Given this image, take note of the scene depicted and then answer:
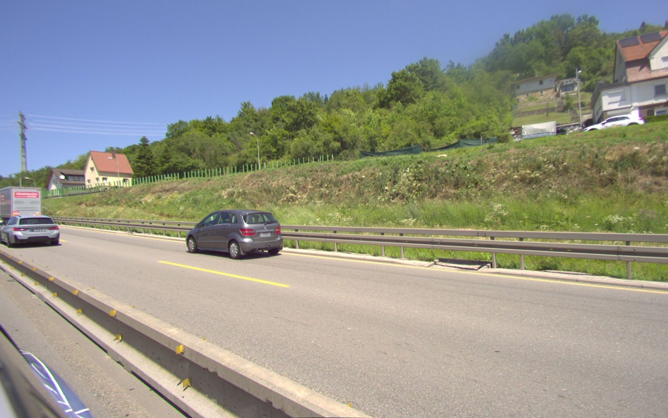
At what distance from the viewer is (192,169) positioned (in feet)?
202

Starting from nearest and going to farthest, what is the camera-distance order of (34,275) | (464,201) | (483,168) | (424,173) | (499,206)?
(34,275), (499,206), (464,201), (483,168), (424,173)

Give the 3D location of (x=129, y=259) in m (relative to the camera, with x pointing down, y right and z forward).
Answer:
(1.68, -6.71, 11.72)

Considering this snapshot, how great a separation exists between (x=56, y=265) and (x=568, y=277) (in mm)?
13463

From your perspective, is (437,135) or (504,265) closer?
(504,265)

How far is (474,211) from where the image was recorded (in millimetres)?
20004

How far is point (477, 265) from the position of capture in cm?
923

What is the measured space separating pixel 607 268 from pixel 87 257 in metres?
15.5

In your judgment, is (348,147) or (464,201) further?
(348,147)

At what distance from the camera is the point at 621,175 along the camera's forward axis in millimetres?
18889

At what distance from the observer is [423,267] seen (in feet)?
29.5

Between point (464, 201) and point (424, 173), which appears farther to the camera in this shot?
point (424, 173)

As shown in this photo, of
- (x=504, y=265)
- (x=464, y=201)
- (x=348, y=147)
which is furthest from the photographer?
(x=348, y=147)

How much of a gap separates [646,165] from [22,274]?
27.8 m

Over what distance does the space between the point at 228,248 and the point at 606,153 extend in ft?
76.5

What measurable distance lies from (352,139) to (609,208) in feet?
118

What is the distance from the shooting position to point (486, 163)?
24.5 metres

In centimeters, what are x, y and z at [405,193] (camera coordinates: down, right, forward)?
(-99, 549, 2494)

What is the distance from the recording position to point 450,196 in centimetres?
2337

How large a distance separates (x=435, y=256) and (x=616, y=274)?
414 cm

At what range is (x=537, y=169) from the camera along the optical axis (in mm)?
22496

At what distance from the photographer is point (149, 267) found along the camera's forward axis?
32.5 ft

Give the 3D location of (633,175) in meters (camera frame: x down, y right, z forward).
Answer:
(-1.77, 17.07, 19.43)
